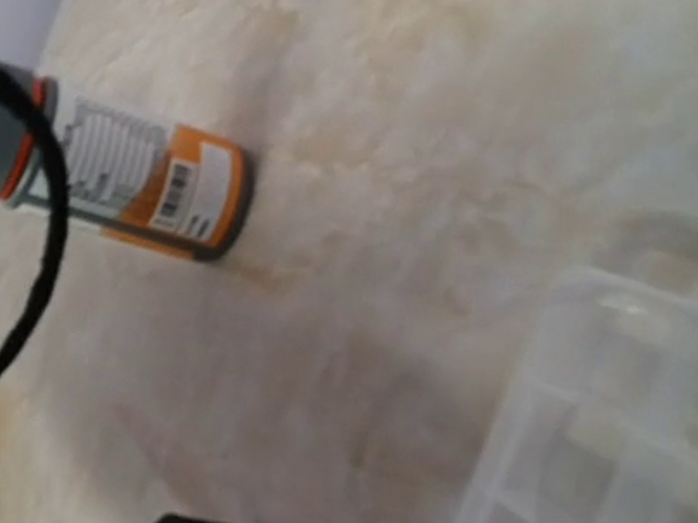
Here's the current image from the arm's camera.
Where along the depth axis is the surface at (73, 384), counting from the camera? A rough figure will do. approx. 45 centimetres
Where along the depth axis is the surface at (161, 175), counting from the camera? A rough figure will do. approx. 32 centimetres
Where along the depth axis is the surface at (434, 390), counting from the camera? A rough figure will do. approx. 23 centimetres
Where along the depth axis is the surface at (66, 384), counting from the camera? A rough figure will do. approx. 46 centimetres
